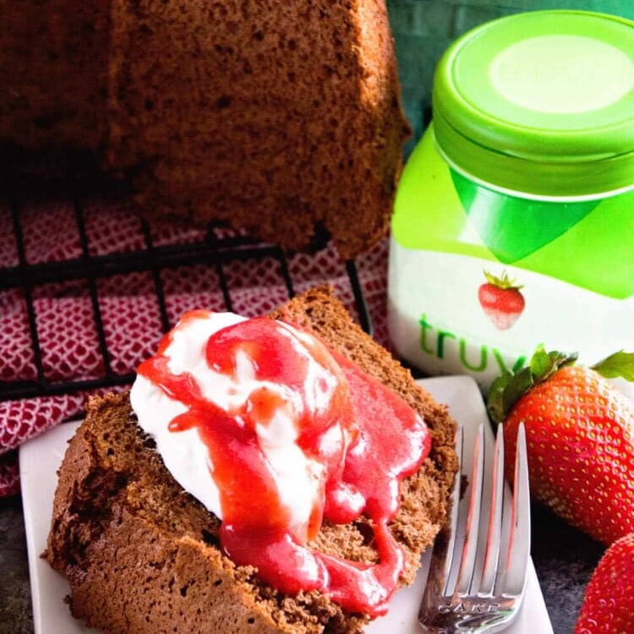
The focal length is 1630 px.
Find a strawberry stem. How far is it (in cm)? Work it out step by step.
Location: (524, 381)
Edges: (487, 408), (632, 359)
Apparent size = √((632 - 487)² + (408 - 359)²) = 153 px
Real size ≈ 4.2 cm
Distance from the camera = focal length · real size / apparent size = 1630 · 4.2 / 153 = 44.7 cm
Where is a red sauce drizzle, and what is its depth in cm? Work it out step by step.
Location: (325, 435)
Edges: (199, 311), (386, 608)
Apparent size = √((386 - 199)² + (608 - 311)²) = 351 px
Real size ≈ 8.7 cm
Distance from the camera = focal length · real size / apparent size = 1630 · 8.7 / 351 = 40.4 cm
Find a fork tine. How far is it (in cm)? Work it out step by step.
Location: (446, 537)
Edges: (436, 594), (463, 429)
Apparent size = √((463 - 436)² + (594 - 429)²) = 167 px
Real size ≈ 4.3 cm
Distance from the camera = focal length · real size / apparent size = 1630 · 4.3 / 167 = 42.0 cm
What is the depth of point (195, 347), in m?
0.41
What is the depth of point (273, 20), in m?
0.46
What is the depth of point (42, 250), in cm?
52.0
